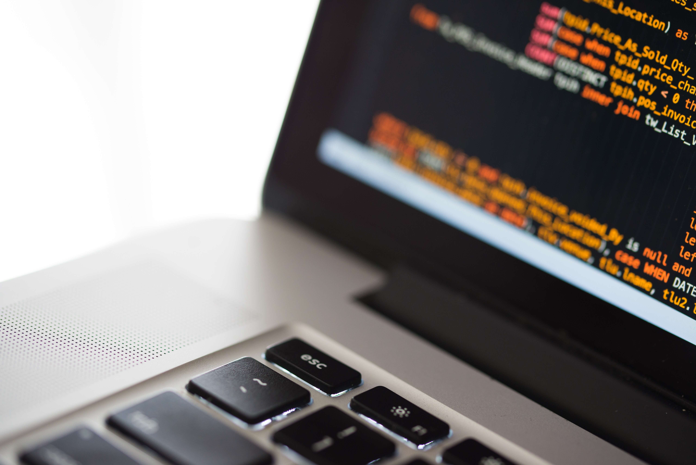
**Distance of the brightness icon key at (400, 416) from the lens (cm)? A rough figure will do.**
17 cm

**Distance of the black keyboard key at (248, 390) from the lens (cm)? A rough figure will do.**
17 cm

